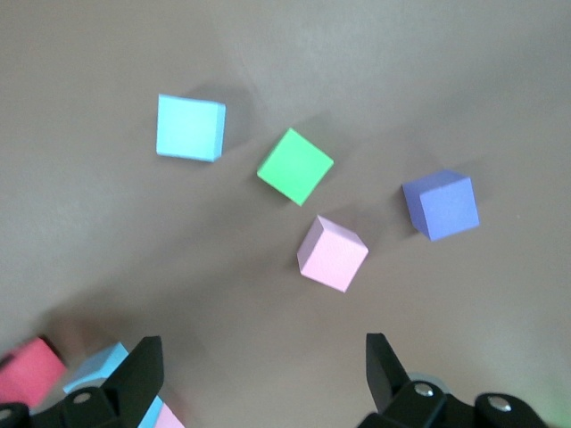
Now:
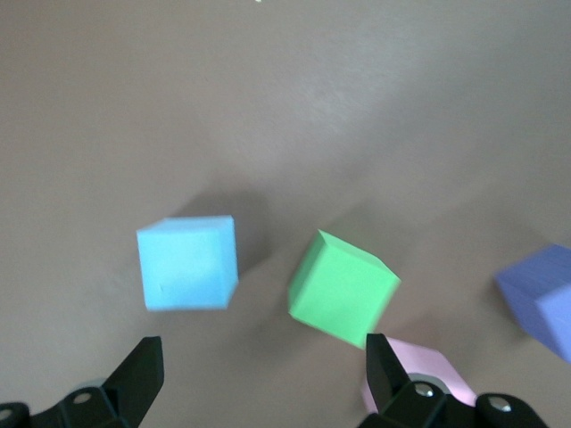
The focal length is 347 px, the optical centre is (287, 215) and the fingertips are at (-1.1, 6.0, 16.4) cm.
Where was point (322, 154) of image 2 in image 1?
[299, 71]
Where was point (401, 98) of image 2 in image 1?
[362, 41]
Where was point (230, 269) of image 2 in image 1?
[219, 138]
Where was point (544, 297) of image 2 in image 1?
[424, 192]
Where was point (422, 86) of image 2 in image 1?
[379, 35]
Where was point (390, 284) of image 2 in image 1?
[328, 167]
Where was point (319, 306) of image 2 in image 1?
[278, 173]
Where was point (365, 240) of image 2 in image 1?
[319, 140]
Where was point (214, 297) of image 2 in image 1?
[205, 154]
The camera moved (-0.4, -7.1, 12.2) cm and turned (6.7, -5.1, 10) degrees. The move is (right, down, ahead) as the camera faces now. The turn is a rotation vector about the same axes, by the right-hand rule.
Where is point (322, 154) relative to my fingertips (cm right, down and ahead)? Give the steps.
Same point in image 1: (299, 71)
Lens distortion: small
Corrected for the turn = (299, 71) rotated by (-6.7, 5.1, -10) degrees = (308, 113)
Parallax in y = 113 − 154 = -41 px
Pixels from centre = 113 − 215 = -102 px
Depth = (focal length × move down − pixels from centre × move ahead) ÷ parallax = (347 × (-7.1) − (-102) × 12.2) ÷ (-41) = (-2463.7 − (-1244.4)) ÷ (-41) = -1219.3 ÷ (-41) = 29.7 cm
Right of the camera = (x − centre x) × depth ÷ focal length = (322 − 287) × 29.7 ÷ 347 = 3.0 cm
Down from the camera = (y − centre y) × depth ÷ focal length = (154 − 215) × 29.7 ÷ 347 = -5.2 cm
From the fingertips = (right, down, depth) − fingertips = (3.0, -5.2, 29.7) − (-1.1, 6.0, 16.4) = (4.1, -11.2, 13.3) cm
If I closed now, would that point be between the fingertips? no
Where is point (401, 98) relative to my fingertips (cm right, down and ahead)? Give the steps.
Same point in image 1: (362, 41)
Lens distortion: small
Corrected for the turn = (362, 41) rotated by (-6.7, 5.1, -10) degrees = (363, 74)
Parallax in x = 363 − 401 = -38 px
Pixels from centre = 363 − 287 = 76 px
Depth = (focal length × move right − pixels from centre × move ahead) ÷ parallax = (347 × (-0.4) − 76 × 12.2) ÷ (-38) = (-138.8 − 927.2) ÷ (-38) = -1066 ÷ (-38) = 28.1 cm
Right of the camera = (x − centre x) × depth ÷ focal length = (401 − 287) × 28.1 ÷ 347 = 9.2 cm
Down from the camera = (y − centre y) × depth ÷ focal length = (98 − 215) × 28.1 ÷ 347 = -9.5 cm
From the fingertips = (right, down, depth) − fingertips = (9.2, -9.5, 28.1) − (-1.1, 6.0, 16.4) = (10.3, -15.5, 11.7) cm
If I closed now, would that point be between the fingertips? no
